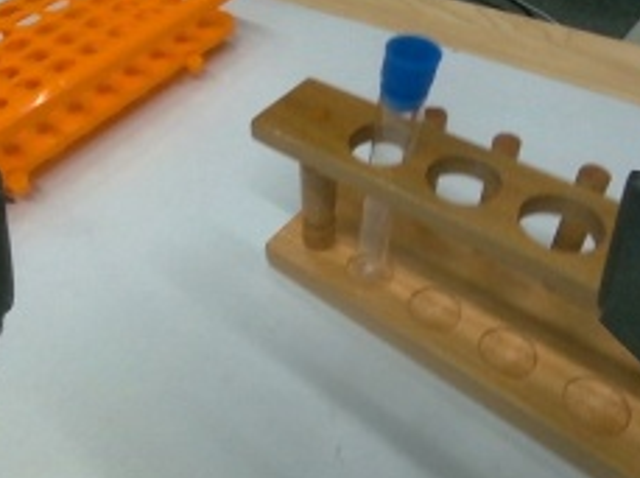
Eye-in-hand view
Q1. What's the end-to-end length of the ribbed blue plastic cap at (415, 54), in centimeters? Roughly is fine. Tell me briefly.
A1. Taking its longest dimension, the ribbed blue plastic cap at (415, 54) measures about 2 centimeters.

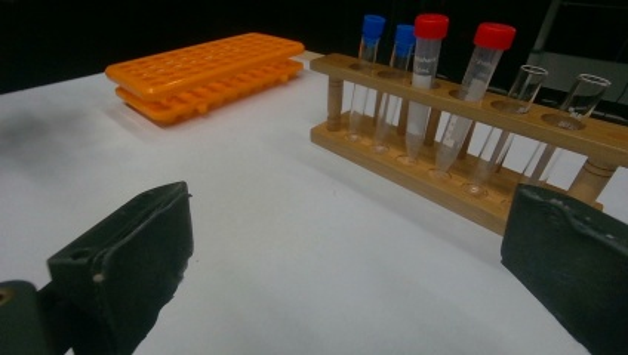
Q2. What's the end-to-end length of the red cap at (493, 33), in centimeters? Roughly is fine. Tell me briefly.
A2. Taking its longest dimension, the red cap at (493, 33) measures about 2 centimeters.

